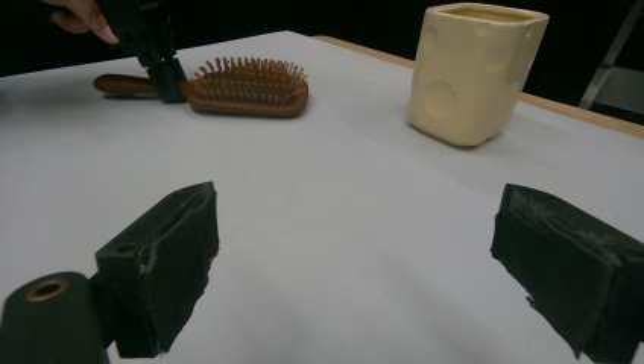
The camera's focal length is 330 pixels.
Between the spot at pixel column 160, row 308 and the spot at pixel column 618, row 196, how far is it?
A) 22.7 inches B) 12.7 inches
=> B) 12.7 inches
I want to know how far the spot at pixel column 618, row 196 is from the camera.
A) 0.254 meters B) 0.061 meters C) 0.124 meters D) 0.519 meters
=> A) 0.254 meters
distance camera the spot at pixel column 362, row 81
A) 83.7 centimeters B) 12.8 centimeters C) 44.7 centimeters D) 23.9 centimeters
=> C) 44.7 centimeters
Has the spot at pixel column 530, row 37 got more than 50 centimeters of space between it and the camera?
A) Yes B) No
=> B) No
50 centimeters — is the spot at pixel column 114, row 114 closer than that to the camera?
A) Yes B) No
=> A) Yes
